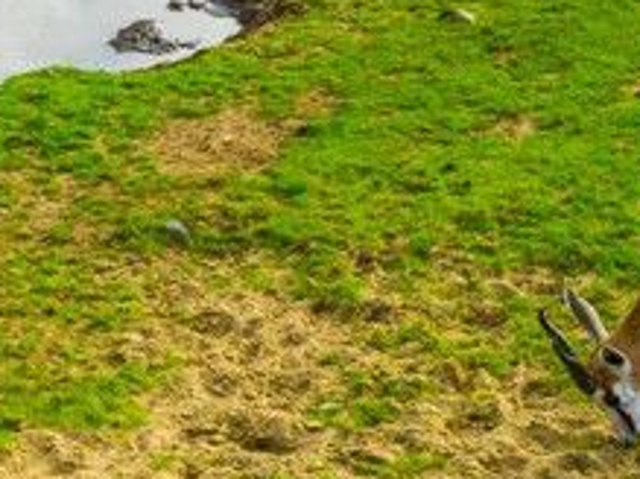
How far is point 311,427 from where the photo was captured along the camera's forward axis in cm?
851

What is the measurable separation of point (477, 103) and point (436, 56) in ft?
2.47

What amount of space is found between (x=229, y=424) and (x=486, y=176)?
111 inches

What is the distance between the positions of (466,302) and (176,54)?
434cm

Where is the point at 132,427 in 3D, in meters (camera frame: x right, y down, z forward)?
(-0.94, 0.95, 8.52)

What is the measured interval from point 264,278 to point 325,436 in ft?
4.92

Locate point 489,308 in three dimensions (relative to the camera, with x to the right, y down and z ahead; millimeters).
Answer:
(948, 385, 9327)

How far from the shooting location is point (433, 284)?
955cm

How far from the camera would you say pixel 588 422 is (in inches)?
333

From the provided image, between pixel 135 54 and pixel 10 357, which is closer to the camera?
pixel 10 357

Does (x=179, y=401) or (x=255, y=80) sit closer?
(x=179, y=401)

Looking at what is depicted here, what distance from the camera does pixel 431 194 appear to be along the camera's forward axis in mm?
10364

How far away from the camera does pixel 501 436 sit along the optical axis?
8372mm

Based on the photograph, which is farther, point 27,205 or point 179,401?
point 27,205

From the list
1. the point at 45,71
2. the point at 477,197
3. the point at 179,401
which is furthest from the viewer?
the point at 45,71

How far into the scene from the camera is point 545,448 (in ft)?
27.2

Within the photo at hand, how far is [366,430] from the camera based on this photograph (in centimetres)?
847

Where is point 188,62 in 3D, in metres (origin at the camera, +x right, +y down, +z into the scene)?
(-0.95, -1.28, 12.21)

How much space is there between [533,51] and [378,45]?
3.72 feet

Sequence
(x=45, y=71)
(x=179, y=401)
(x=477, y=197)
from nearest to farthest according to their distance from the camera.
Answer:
(x=179, y=401) → (x=477, y=197) → (x=45, y=71)

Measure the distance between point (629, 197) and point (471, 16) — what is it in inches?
108

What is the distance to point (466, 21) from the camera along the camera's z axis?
40.6 ft

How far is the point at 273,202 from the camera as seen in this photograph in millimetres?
10362
